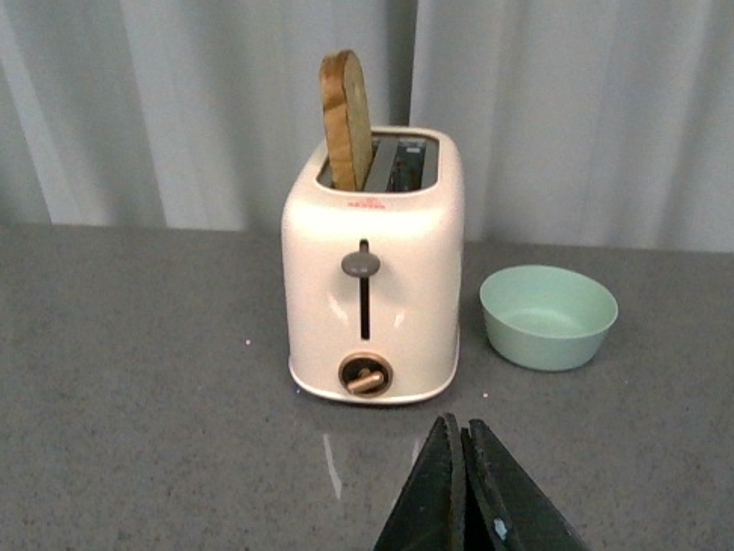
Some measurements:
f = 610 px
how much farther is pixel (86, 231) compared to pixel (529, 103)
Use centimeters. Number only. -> 11.6
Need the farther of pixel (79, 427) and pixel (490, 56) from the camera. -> pixel (490, 56)
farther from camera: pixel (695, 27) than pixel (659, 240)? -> No
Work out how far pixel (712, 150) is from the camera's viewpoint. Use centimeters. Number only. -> 64.9
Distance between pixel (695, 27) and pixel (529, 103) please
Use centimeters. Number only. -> 17.3
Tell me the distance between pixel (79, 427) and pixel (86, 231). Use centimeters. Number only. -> 37.9
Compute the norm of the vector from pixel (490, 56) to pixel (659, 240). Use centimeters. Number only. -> 30.6
